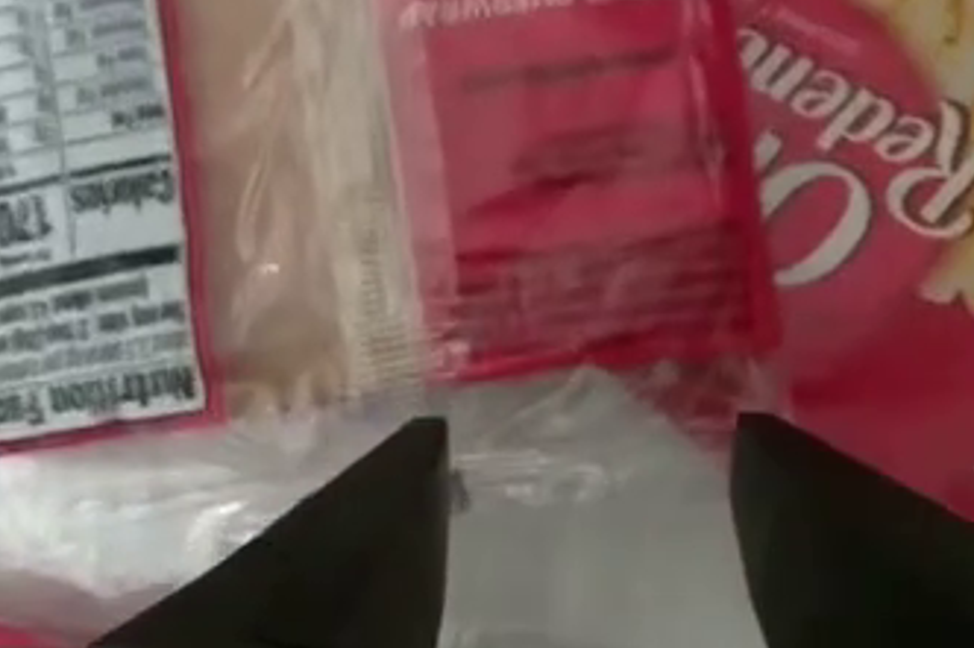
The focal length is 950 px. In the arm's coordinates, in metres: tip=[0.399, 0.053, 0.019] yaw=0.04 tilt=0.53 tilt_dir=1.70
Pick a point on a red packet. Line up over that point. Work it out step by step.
Red packet: at (576, 171)
Where the gripper would land: (593, 475)
Offset right in the picture ~ -0.002 m
Offset up in the picture ~ 0.035 m
Picture right, in the arm's axes = (cos(yaw), sin(yaw)) = (cos(0.04), sin(0.04)) = (0.999, 0.040)
Picture up, in the arm's axes = (-sin(yaw), cos(yaw)) = (-0.040, 0.999)
Move = offset right * picture right + offset up * picture up = -0.002 * (0.999, 0.040) + 0.035 * (-0.040, 0.999) = (-0.003, 0.035) m
New position = tip + move = (0.399, 0.053) + (-0.003, 0.035) = (0.396, 0.088) m
Length of the move = sqrt((-0.003)**2 + 0.035**2) = 0.035 m
Already lined up (within 0.02 m)? 0.035 >= 0.02, so no
